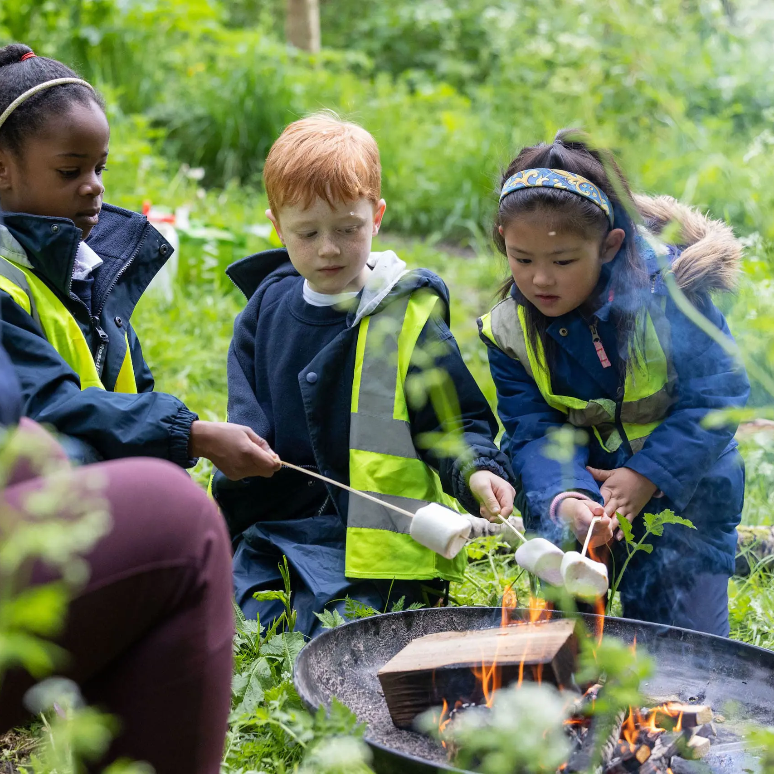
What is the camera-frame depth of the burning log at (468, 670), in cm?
192.2
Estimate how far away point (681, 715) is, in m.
1.968
